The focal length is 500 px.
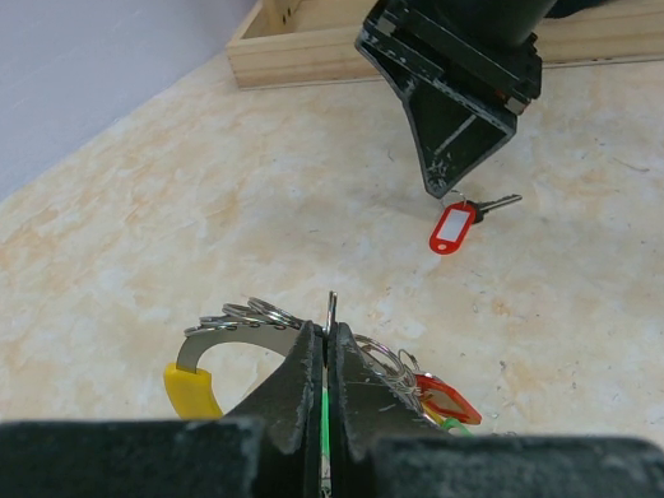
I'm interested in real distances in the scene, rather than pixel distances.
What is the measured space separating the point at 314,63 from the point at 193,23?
0.673 ft

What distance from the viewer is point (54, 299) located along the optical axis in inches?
15.70

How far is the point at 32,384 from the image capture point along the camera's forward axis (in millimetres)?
342

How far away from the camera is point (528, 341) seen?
0.289 m

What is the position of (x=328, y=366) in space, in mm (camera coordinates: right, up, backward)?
(-1, -27, -113)

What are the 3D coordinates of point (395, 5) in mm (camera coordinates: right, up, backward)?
(32, 121, -252)

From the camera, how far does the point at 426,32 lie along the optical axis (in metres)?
0.255

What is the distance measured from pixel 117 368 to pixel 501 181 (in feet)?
1.025

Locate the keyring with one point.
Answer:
[244, 313]

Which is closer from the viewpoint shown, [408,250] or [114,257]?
[408,250]

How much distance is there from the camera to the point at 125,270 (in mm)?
404

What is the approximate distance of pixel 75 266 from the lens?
0.422m

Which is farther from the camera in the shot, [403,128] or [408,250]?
[403,128]

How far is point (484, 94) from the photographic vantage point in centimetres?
27.8

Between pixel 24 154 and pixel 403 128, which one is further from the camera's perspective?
pixel 24 154

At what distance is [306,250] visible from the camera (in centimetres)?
37.8

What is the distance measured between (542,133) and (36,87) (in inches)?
19.71

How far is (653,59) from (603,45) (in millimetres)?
46
